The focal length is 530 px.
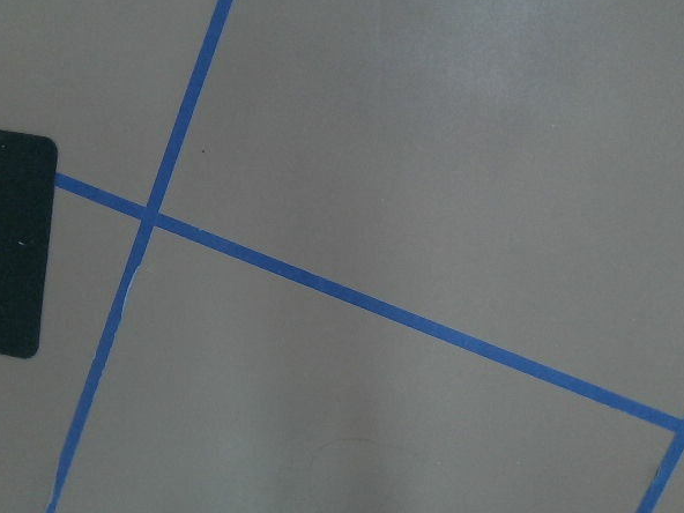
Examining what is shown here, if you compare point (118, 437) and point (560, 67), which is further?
point (118, 437)

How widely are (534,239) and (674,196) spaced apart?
3.65 inches

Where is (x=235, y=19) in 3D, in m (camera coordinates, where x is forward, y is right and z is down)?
(0.362, -0.072, -0.161)

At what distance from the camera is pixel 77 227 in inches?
15.19

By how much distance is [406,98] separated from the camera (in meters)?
0.357

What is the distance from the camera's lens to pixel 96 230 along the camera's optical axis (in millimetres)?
385

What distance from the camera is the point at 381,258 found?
369 mm

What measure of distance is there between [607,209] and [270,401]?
26.7 centimetres

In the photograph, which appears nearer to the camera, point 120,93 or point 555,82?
point 555,82

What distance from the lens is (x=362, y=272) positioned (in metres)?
0.371

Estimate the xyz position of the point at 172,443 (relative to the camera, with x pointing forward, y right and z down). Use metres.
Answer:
(0.396, -0.126, 0.139)

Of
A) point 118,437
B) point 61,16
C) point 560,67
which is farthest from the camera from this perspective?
point 118,437

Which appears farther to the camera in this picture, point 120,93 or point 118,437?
point 118,437

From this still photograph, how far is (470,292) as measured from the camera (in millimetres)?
366

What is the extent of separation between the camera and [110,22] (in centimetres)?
36.9

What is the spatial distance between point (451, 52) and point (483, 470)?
290 millimetres

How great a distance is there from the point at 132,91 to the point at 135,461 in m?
0.271

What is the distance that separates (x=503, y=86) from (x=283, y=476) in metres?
0.315

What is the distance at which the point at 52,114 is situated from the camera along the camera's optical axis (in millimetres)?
379

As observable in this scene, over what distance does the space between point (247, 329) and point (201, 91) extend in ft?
0.556

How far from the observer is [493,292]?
36.5 centimetres

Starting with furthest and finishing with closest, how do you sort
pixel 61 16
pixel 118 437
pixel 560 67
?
pixel 118 437, pixel 61 16, pixel 560 67

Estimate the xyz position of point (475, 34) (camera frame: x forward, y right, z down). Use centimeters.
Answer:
(34.9, 8.7, -14.5)
